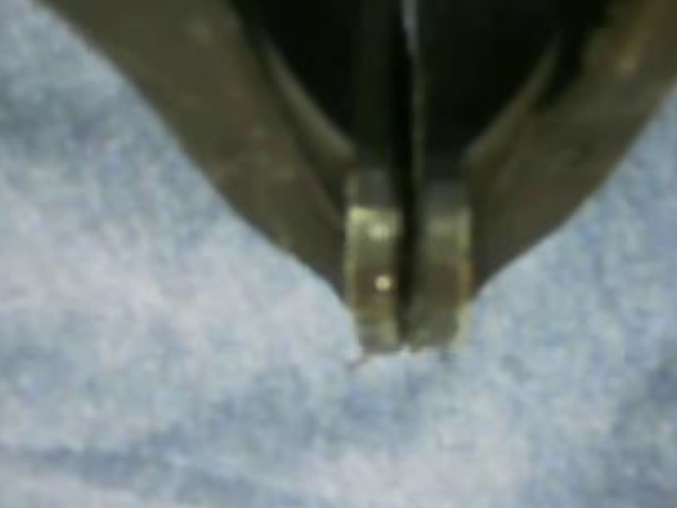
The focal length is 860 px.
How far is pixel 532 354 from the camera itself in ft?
0.519

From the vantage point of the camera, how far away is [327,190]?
8.6cm

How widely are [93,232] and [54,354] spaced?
0.026 metres

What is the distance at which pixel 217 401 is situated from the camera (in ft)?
0.571

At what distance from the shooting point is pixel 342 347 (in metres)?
0.166

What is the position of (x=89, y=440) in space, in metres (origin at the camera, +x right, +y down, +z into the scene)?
(-0.050, 0.037, 0.181)

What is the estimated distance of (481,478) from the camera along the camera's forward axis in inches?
6.48

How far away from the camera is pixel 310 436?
17.1 centimetres

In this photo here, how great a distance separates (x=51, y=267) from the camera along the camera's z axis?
0.176 metres

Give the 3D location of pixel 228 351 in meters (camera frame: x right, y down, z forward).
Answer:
(-0.022, 0.019, 0.172)

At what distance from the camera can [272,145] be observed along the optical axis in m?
0.080

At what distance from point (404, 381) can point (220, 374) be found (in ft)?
0.122

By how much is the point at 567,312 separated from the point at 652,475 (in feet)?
0.109

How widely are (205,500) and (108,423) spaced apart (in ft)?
0.081

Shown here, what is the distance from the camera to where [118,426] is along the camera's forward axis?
0.589 feet

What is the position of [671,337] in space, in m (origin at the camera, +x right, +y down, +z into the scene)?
(0.060, 0.016, 0.152)
